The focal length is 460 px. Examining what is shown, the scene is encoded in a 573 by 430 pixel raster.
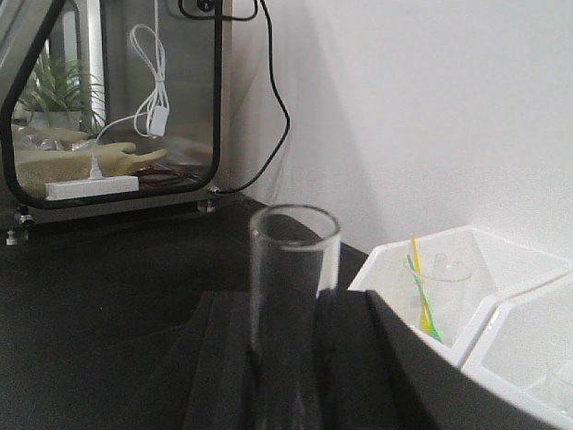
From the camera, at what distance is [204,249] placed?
82.1cm

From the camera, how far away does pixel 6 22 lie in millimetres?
687

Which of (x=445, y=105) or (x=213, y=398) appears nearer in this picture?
(x=213, y=398)

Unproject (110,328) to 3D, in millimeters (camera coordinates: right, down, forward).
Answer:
(-223, 144, 591)

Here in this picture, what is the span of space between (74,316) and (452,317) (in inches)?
19.11

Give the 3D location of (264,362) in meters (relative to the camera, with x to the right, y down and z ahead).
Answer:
(-0.005, 0.031, 0.098)

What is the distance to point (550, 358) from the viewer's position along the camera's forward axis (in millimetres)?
494

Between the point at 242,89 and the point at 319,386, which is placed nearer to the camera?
the point at 319,386

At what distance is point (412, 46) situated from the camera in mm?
721

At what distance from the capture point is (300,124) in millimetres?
975

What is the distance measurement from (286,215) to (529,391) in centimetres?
49.1

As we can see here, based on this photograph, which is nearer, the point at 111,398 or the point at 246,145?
the point at 111,398

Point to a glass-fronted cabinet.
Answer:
(112, 95)

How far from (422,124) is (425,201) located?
0.399 ft

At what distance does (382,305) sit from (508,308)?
0.389 meters

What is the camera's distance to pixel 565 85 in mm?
548

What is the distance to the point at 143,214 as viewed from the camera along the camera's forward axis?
3.073 ft

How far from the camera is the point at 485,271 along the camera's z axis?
648 millimetres

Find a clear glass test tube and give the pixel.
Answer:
[290,299]
